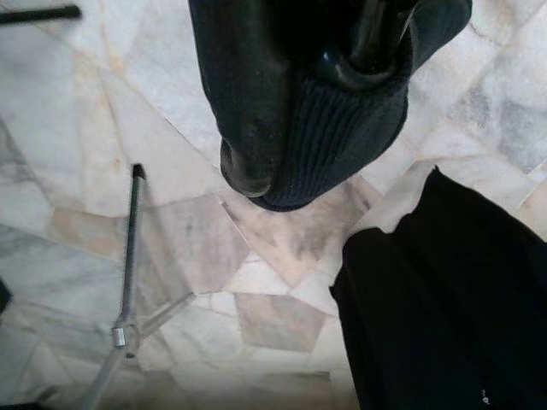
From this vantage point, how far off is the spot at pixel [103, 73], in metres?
Around 0.674 m.
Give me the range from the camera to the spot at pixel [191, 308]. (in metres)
It's roughly 1.011 m from the lens.
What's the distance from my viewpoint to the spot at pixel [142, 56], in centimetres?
65.5 cm or so.
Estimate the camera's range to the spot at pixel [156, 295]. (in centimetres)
It's roughly 98.3 cm from the lens.
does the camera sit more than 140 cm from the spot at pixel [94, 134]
no
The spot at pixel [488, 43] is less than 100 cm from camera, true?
yes
